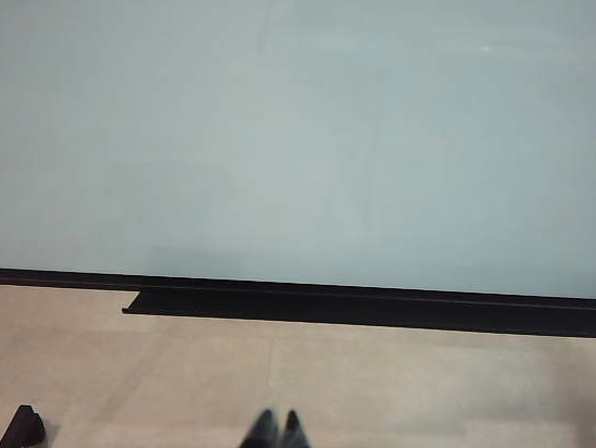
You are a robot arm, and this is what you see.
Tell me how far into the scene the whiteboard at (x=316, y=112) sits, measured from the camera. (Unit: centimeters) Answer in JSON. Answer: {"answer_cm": 54.4}
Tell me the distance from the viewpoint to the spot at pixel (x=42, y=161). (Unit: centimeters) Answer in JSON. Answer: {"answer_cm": 60.2}
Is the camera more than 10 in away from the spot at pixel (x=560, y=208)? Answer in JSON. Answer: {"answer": true}
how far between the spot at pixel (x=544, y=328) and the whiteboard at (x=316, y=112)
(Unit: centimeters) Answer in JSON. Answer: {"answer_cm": 38.4}
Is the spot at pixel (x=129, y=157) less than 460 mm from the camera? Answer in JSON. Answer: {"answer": false}
